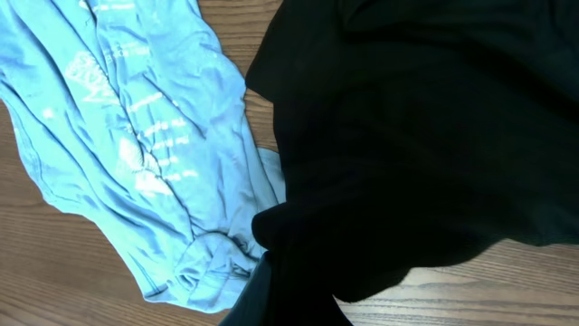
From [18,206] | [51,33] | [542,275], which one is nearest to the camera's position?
[542,275]

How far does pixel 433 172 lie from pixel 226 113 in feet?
0.667

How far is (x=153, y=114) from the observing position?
318 mm

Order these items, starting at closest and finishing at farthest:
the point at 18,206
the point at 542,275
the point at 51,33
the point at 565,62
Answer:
1. the point at 565,62
2. the point at 542,275
3. the point at 51,33
4. the point at 18,206

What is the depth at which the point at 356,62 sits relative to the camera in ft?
0.852

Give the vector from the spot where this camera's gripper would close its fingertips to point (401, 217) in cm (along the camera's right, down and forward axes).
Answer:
(10.0, 1.5, 16.8)

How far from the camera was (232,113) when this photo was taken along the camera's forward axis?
294 millimetres

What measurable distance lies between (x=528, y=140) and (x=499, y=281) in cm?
13.0

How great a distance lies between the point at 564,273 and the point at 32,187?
608mm

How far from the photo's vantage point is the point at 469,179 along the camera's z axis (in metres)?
0.257

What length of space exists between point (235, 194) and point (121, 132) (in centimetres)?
15.0

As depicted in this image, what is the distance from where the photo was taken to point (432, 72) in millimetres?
249

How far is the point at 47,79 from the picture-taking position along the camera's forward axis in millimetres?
334

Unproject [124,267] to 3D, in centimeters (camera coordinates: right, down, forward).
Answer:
(-21.7, 13.5, 38.0)

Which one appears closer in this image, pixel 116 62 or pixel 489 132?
pixel 489 132

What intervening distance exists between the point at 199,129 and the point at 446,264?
0.276m

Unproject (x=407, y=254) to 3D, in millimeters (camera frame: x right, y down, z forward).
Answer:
(110, 85, 275)

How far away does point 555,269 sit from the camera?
0.835 feet

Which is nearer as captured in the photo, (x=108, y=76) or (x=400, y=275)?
(x=400, y=275)

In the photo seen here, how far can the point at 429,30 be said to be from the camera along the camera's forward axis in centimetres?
24.1

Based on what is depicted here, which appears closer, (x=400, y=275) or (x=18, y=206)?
(x=400, y=275)

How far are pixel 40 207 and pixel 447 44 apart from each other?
0.522 metres

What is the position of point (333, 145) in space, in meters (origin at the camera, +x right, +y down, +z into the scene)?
(0.040, -0.017, 0.276)

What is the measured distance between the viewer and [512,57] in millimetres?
233

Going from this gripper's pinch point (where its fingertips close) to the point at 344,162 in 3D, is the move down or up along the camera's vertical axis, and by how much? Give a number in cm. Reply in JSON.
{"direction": "up", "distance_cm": 3.5}

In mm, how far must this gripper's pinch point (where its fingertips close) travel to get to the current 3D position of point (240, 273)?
247

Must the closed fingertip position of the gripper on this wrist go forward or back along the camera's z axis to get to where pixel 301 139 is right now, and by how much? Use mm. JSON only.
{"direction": "forward", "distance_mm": 187}
